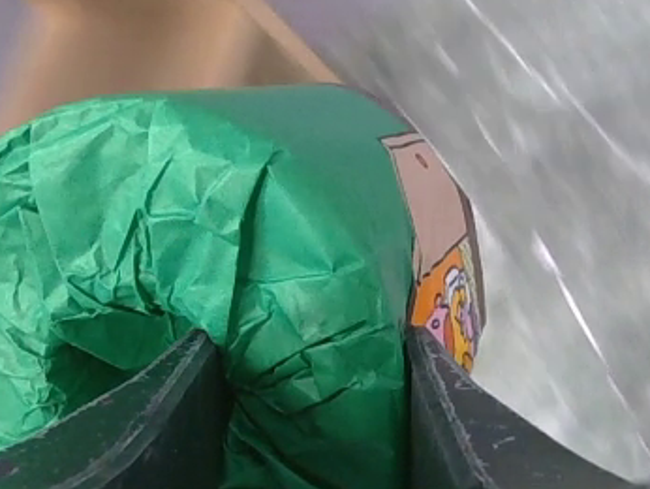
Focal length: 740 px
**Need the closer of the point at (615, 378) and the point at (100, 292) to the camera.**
the point at (100, 292)

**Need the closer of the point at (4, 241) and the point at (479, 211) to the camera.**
the point at (4, 241)

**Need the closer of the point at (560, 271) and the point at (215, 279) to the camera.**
the point at (215, 279)

